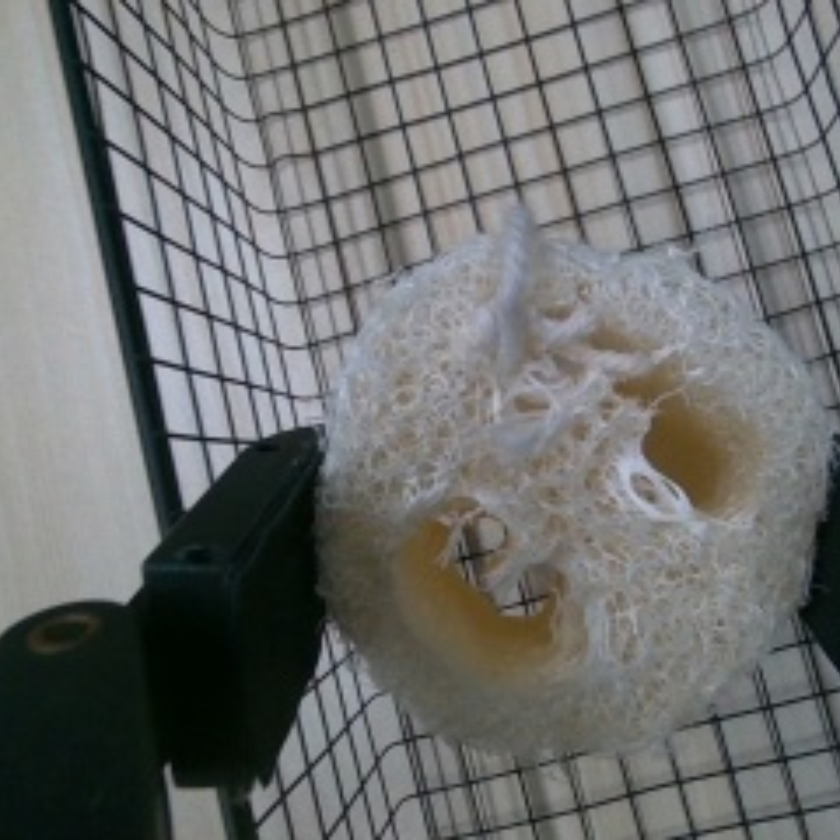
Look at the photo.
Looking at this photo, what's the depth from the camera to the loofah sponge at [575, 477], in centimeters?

Approximately 8.1 cm.

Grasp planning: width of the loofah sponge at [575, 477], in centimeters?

Around 5.6 cm across.

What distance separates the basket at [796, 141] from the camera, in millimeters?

Roughly 195 mm from the viewpoint.

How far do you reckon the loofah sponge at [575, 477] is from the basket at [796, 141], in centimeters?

Just about 15.4 cm.

